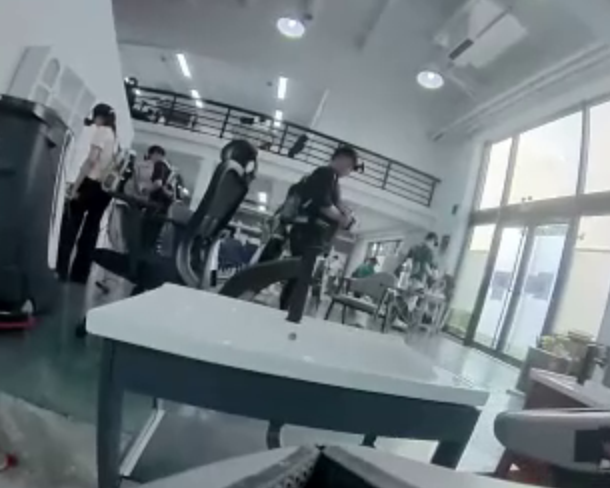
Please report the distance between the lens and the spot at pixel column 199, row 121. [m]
6.274 metres
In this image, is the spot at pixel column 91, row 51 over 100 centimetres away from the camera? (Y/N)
Y
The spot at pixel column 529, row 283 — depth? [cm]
401.2 centimetres
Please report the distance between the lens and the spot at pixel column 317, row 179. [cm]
233.8 centimetres
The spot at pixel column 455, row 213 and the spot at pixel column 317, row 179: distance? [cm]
462.8 centimetres
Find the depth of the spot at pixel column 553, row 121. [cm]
421.5 centimetres
